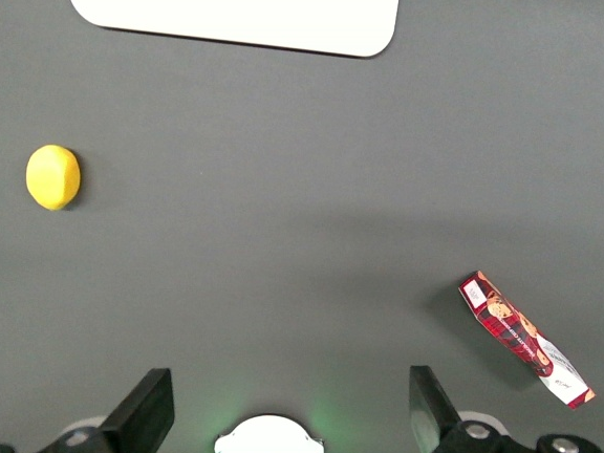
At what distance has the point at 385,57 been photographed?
51.7cm

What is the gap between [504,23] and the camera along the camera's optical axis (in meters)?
0.498

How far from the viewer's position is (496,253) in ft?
1.904

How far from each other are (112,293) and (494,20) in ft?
2.122

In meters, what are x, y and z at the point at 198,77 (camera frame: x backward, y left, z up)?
(-0.533, 0.133, 0.192)

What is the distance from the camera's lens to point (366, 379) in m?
0.650

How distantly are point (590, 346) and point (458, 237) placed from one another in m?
0.287

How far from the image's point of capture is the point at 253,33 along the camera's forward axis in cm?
51.8

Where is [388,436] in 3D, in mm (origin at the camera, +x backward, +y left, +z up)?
(-680, -149, -361)

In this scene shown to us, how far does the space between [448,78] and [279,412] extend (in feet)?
1.882

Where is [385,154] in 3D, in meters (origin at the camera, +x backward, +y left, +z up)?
(-0.550, -0.113, 0.097)

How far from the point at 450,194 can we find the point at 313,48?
0.267 meters

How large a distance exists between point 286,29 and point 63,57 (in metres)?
0.287

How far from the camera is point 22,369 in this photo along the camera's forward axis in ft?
2.194

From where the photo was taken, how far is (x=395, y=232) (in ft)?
1.899

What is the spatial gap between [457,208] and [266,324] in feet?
1.092

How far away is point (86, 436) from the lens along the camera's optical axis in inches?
4.14

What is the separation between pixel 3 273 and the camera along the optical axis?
621 mm
